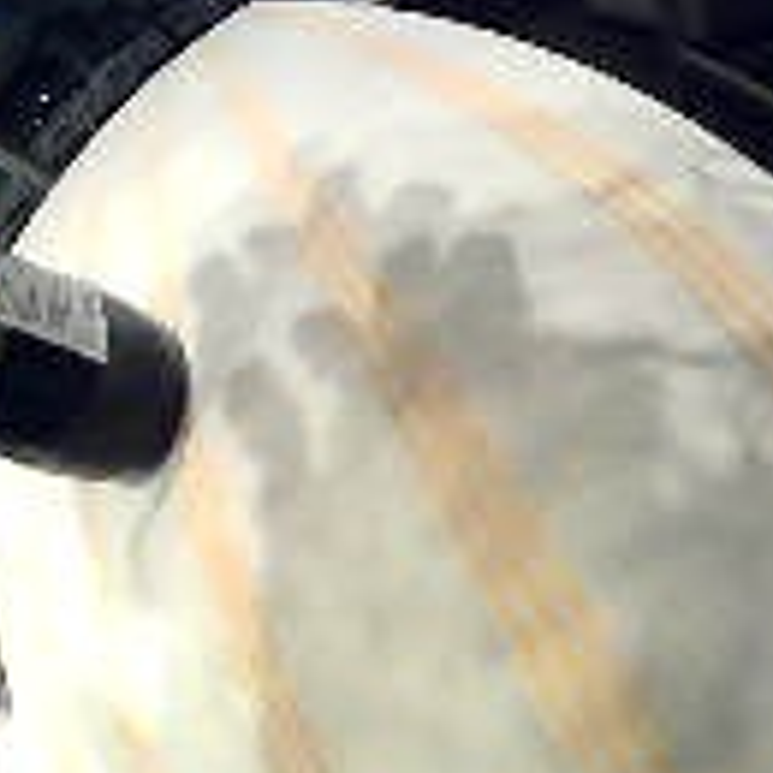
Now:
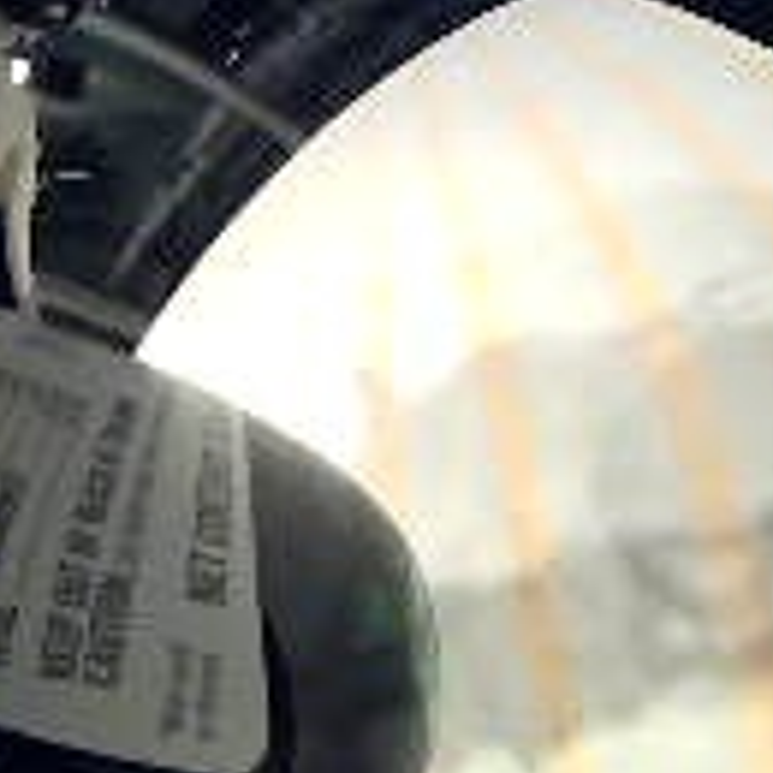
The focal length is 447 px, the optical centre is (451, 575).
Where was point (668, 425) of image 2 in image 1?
[149, 283]
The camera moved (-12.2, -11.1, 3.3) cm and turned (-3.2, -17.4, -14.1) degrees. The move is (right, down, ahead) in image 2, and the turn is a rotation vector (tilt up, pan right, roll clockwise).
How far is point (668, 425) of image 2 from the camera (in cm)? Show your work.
Match in image 1: (149, 283)
Lens distortion: too large to triangulate
Depth ≈ 13.8 cm
